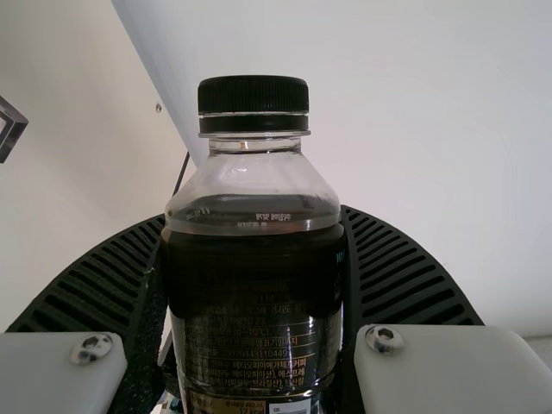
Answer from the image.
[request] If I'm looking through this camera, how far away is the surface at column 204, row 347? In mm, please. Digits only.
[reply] 98
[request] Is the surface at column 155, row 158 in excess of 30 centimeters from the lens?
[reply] yes
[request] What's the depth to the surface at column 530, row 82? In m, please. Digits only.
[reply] 0.493
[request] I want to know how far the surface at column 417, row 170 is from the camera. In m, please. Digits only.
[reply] 0.653
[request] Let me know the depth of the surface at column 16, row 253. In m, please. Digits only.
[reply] 0.348
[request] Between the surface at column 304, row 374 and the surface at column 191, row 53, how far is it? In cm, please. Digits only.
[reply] 57.2
